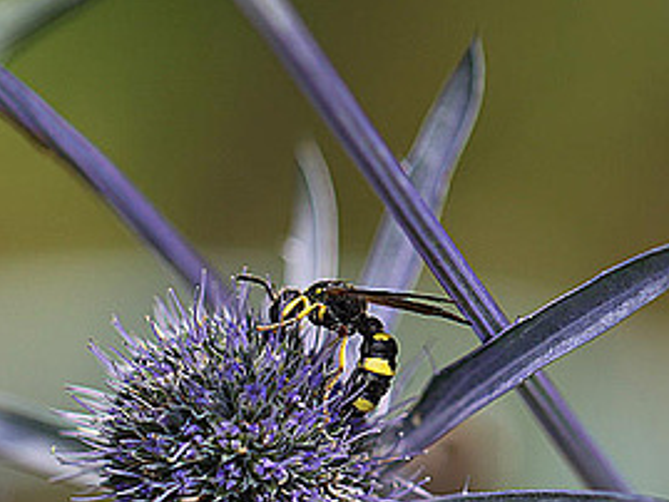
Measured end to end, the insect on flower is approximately 13mm.
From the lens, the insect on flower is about 106mm away.
